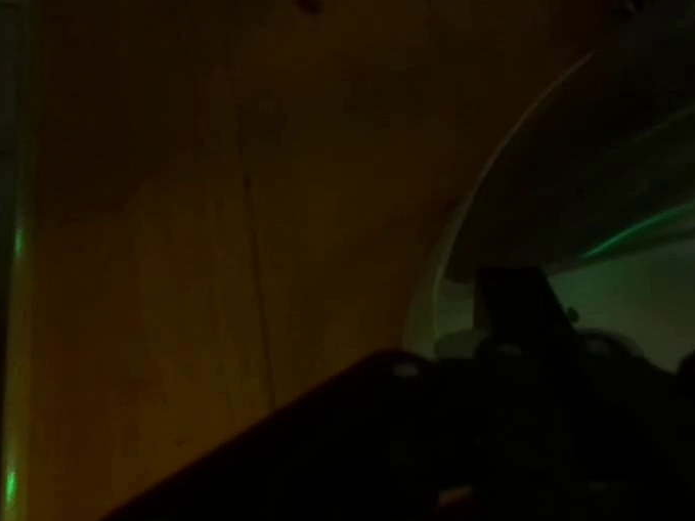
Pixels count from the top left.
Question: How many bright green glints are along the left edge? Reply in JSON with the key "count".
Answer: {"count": 2}

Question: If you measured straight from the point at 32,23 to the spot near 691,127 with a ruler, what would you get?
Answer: 0.260 m

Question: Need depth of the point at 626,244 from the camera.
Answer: 0.202 m

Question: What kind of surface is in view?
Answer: It is a dimly lit, brown wooden surface.

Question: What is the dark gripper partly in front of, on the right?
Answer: a pale, curved object

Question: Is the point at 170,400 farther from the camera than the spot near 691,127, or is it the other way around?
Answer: the point at 170,400

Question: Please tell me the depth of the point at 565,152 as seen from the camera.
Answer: 0.252 m

